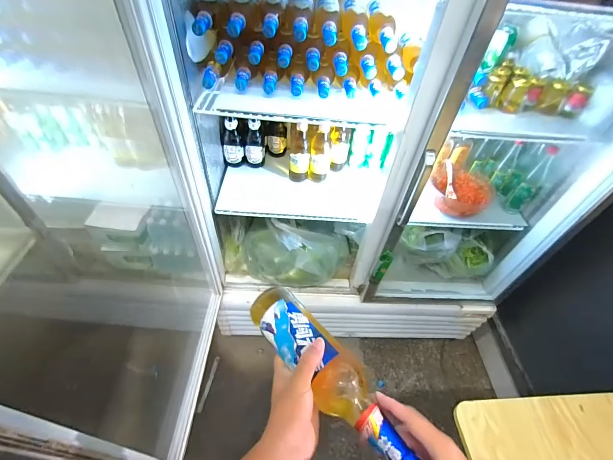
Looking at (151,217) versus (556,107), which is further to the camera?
(151,217)

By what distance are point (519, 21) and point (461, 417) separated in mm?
1049

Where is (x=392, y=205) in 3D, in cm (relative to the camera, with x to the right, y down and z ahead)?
(24.7, -6.9, 85.2)

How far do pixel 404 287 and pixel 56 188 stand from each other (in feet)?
5.019

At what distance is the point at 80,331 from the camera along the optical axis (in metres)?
1.182

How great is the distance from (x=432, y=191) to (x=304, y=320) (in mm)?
749

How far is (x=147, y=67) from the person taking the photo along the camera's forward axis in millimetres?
551

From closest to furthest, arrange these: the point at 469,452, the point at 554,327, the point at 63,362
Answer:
1. the point at 469,452
2. the point at 63,362
3. the point at 554,327

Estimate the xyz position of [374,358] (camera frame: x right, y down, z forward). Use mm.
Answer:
(326, 608, 1426)

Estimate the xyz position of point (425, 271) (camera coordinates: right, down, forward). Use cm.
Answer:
(50.8, 17.7, 126.5)

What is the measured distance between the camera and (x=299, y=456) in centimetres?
33.2

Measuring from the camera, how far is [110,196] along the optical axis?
1.434 metres

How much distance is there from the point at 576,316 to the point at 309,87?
1416 millimetres

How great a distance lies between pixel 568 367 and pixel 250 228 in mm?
1496

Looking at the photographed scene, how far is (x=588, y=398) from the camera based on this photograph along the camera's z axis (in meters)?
0.725

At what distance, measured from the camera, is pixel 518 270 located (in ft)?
3.496

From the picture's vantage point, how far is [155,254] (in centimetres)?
149.7

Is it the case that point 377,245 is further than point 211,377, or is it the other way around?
point 211,377

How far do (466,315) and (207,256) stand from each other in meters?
1.061

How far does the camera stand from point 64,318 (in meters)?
1.099

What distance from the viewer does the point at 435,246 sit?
3.522 ft

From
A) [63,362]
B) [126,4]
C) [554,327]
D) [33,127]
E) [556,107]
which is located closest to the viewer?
[126,4]

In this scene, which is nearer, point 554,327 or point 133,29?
point 133,29
